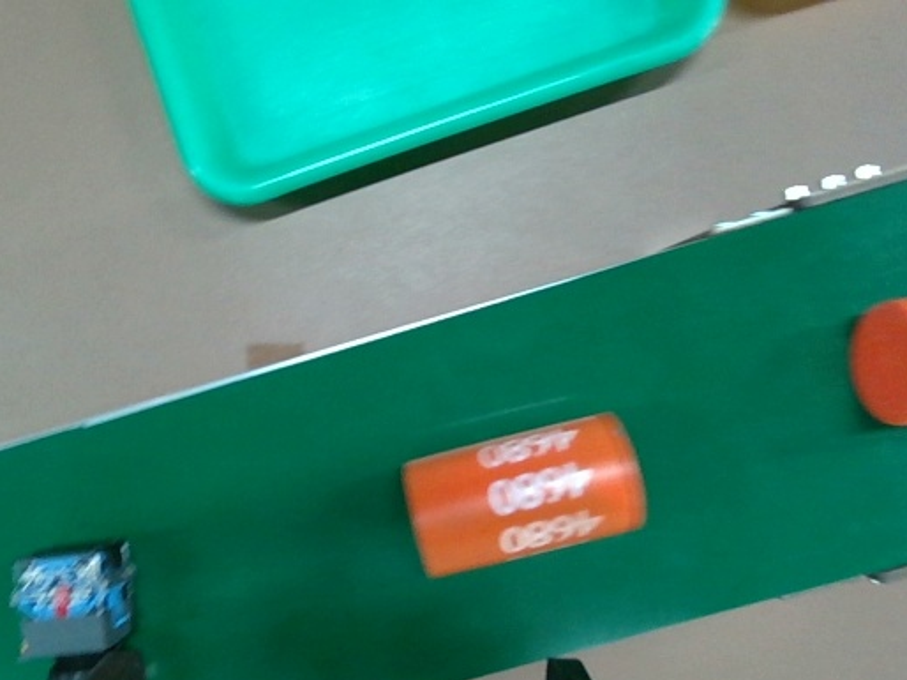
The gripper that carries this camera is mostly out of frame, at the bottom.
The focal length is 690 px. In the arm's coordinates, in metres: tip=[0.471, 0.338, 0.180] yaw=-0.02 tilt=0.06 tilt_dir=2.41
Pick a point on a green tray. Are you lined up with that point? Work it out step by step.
Green tray: at (288, 92)
Going straight down, the gripper lands at: (380, 549)
Gap right in the image ≈ -0.045 m
Gap up in the image ≈ 0.208 m
Image right, in the arm's axes = (cos(yaw), sin(yaw)) = (cos(-0.02), sin(-0.02)) = (1.000, -0.020)
Image up, in the arm's axes = (-sin(yaw), cos(yaw)) = (0.020, 1.000)
Move = gap right × image right + gap up × image up = -0.045 × (1.000, -0.020) + 0.208 × (0.020, 1.000) = (-0.041, 0.209) m
Target = tip + move = (0.471, 0.338) + (-0.041, 0.209) = (0.430, 0.547) m
Length of the move = √((-0.041)² + 0.209²) = 0.213 m
Lined up (within 0.02 m)? 0.213 ≥ 0.02, so no
